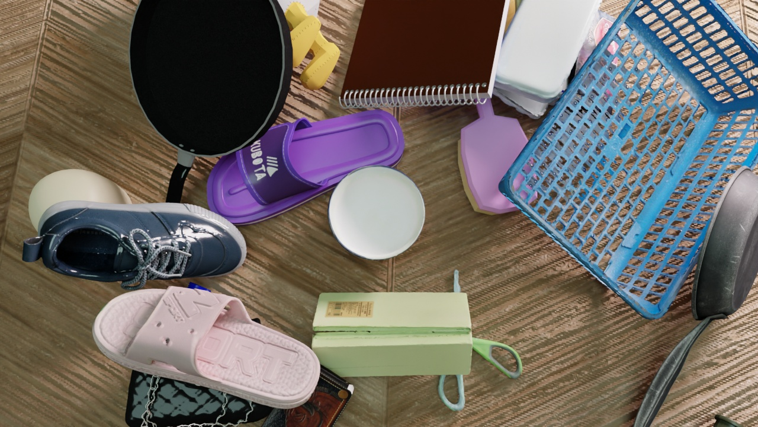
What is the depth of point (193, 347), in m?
0.533
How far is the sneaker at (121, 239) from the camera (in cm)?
61.0
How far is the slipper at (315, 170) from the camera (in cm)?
68.6
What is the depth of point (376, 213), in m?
0.651
